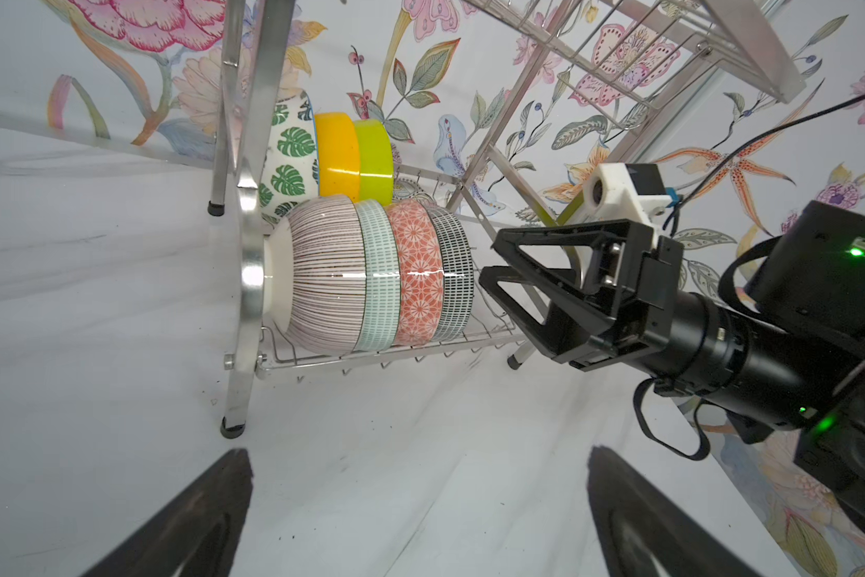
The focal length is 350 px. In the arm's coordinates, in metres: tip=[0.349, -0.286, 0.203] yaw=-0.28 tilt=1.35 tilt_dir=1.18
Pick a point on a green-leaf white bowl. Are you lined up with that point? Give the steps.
Green-leaf white bowl: at (291, 157)
Spot straight below the gripper: below the image
Error right in the image ≈ -0.081 m
Error up in the image ≈ 0.223 m
Image right, in the arm's axes = (cos(yaw), sin(yaw)) = (cos(-0.28), sin(-0.28)) = (0.961, -0.276)
Image up, in the arm's axes = (-sin(yaw), cos(yaw)) = (0.276, 0.961)
Move = error right × image right + error up × image up = -0.081 × (0.961, -0.276) + 0.223 × (0.276, 0.961) = (-0.016, 0.237) m
New position = tip + move = (0.349, -0.286) + (-0.016, 0.237) = (0.333, -0.049) m
Length of the move = √((-0.016)² + 0.237²) = 0.238 m
Lined up (within 0.02 m)? 0.238 ≥ 0.02, so no
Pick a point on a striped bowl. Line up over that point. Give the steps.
Striped bowl: at (326, 276)
Spot straight below the gripper: below the image
Error right in the image ≈ -0.032 m
Error up in the image ≈ 0.122 m
Image right, in the arm's axes = (cos(yaw), sin(yaw)) = (cos(-0.28), sin(-0.28)) = (0.961, -0.276)
Image up, in the arm's axes = (-sin(yaw), cos(yaw)) = (0.276, 0.961)
Move = error right × image right + error up × image up = -0.032 × (0.961, -0.276) + 0.122 × (0.276, 0.961) = (0.003, 0.126) m
New position = tip + move = (0.349, -0.286) + (0.003, 0.126) = (0.352, -0.160) m
Length of the move = √(0.003² + 0.126²) = 0.126 m
Lined up already (within 0.02 m)? 0.126 ≥ 0.02, so no
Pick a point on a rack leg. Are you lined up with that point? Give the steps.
Rack leg: at (234, 426)
Spot straight below the gripper: below the image
Error right in the image ≈ -0.056 m
Error up in the image ≈ 0.084 m
Image right, in the arm's axes = (cos(yaw), sin(yaw)) = (cos(-0.28), sin(-0.28)) = (0.961, -0.276)
Image up, in the arm's axes = (-sin(yaw), cos(yaw)) = (0.276, 0.961)
Move = error right × image right + error up × image up = -0.056 × (0.961, -0.276) + 0.084 × (0.276, 0.961) = (-0.031, 0.096) m
New position = tip + move = (0.349, -0.286) + (-0.031, 0.096) = (0.318, -0.190) m
Length of the move = √((-0.031)² + 0.096²) = 0.101 m
Lined up (within 0.02 m)? 0.101 ≥ 0.02, so no
